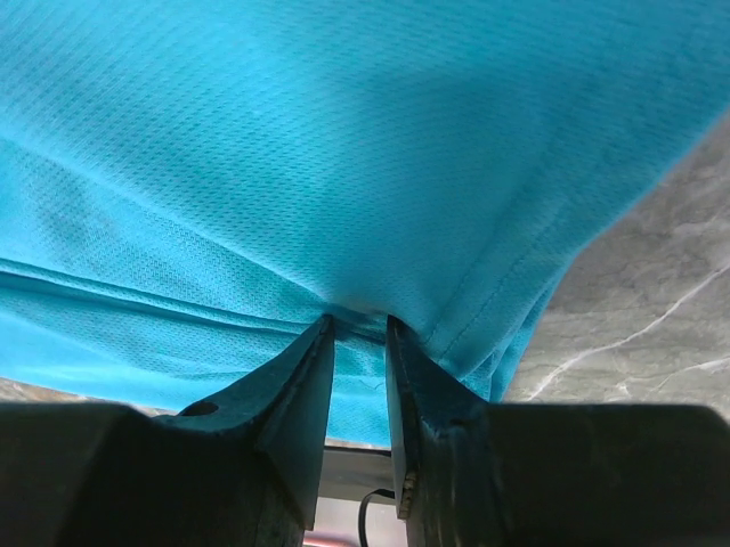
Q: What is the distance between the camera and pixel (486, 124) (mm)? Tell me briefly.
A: The camera is 88mm from pixel (486, 124).
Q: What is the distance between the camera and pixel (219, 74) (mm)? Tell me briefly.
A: The camera is 88mm from pixel (219, 74).
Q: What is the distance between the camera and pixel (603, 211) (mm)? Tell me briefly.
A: The camera is 97mm from pixel (603, 211).
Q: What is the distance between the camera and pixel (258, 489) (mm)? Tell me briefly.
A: The camera is 64mm from pixel (258, 489).
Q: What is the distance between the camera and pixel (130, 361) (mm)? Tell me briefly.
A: The camera is 170mm from pixel (130, 361).
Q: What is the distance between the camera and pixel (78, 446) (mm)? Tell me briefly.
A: The camera is 32mm from pixel (78, 446).
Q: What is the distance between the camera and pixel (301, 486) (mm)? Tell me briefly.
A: 97mm from the camera.
